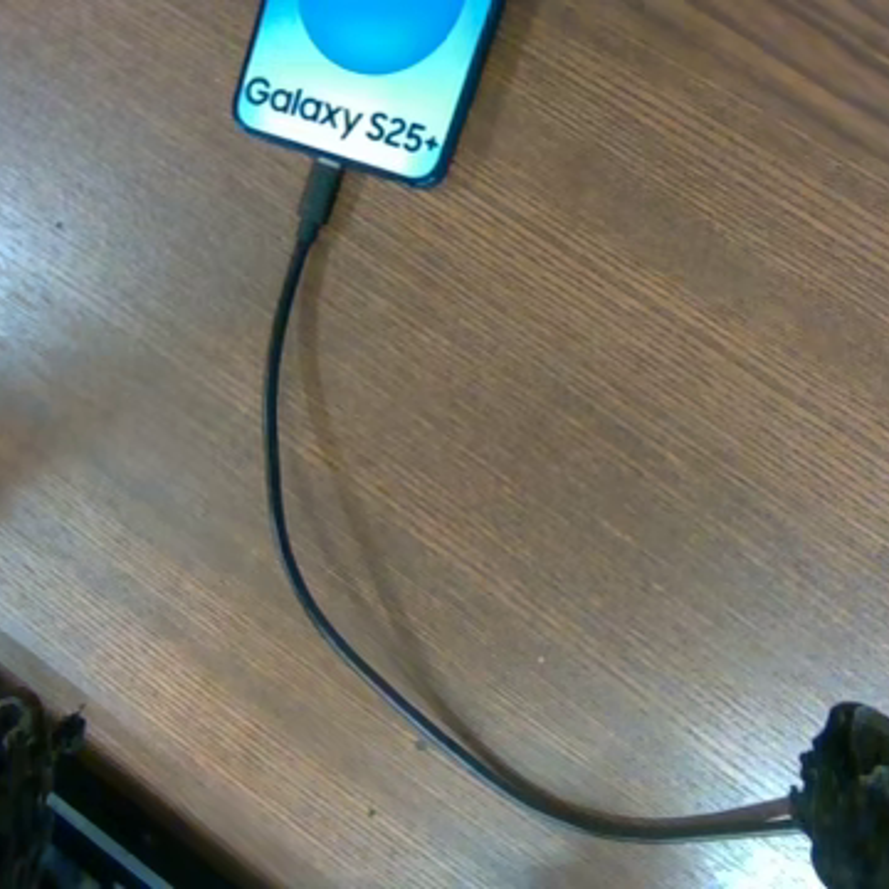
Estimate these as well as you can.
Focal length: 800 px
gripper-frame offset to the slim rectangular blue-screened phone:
Left by 1.0 inches; up by 2.9 inches; forward by 8.0 inches.
